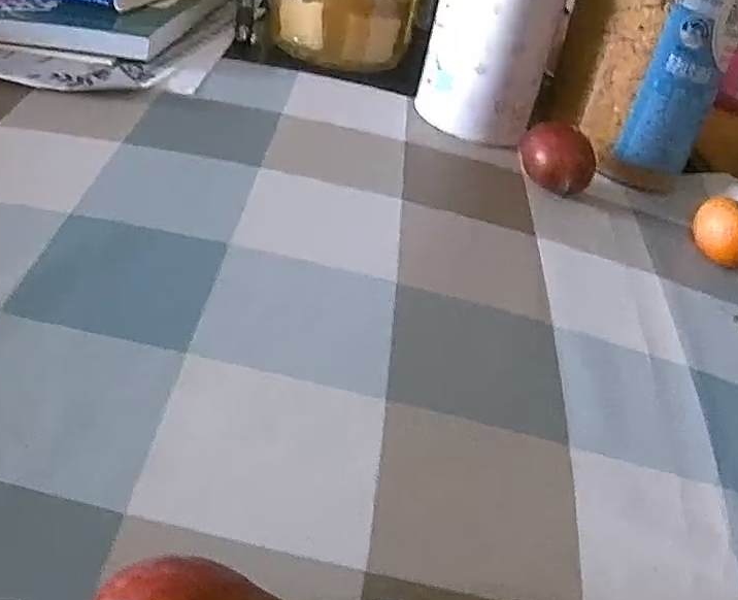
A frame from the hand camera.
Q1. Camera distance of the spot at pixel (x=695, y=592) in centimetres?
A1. about 20.7 cm

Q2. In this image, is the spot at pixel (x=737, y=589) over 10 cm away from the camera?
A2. yep

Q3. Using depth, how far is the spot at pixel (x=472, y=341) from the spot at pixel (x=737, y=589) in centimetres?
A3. about 12.4 cm

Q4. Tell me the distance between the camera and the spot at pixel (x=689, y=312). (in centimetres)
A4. about 33.0 cm

